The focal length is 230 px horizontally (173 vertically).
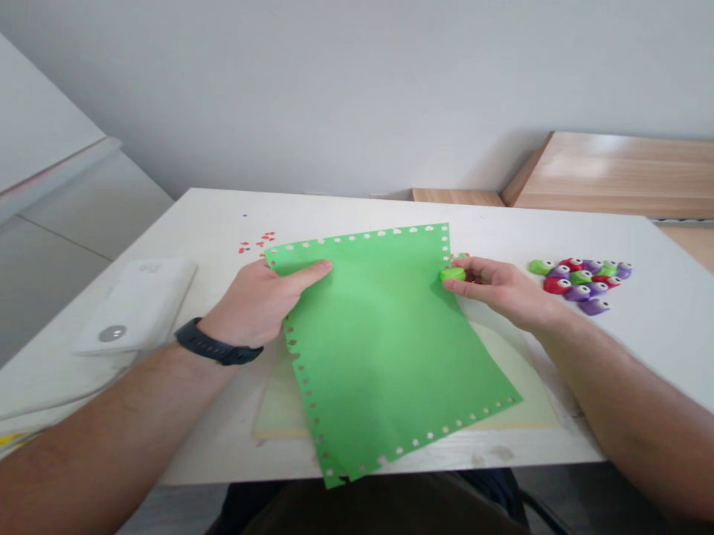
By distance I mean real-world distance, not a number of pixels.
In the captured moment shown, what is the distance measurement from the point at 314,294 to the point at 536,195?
1436mm

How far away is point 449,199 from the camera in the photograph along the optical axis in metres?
0.938

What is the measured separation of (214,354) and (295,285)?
0.295 feet

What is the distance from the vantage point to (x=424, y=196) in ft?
3.087

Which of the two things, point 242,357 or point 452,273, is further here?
point 452,273

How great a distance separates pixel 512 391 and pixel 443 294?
0.159 metres

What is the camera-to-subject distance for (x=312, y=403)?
0.243 meters

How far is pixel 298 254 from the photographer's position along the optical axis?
0.264 m

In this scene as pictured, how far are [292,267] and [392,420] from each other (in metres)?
0.229

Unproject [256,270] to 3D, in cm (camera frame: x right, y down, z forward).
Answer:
(-9.3, 0.3, 24.2)

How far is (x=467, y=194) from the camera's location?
951 mm

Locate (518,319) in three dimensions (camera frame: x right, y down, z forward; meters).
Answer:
(0.165, 0.070, 0.212)

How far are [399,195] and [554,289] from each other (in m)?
0.823

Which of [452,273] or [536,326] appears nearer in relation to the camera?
[536,326]

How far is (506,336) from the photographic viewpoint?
0.274 meters

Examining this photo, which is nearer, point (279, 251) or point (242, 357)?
point (242, 357)

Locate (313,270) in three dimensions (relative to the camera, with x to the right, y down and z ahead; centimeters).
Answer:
(-4.3, 0.4, 25.1)

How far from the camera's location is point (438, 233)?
0.854 ft

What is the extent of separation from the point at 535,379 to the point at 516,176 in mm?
1008

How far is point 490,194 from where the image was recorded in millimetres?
949

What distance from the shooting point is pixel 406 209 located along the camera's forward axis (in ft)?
1.503
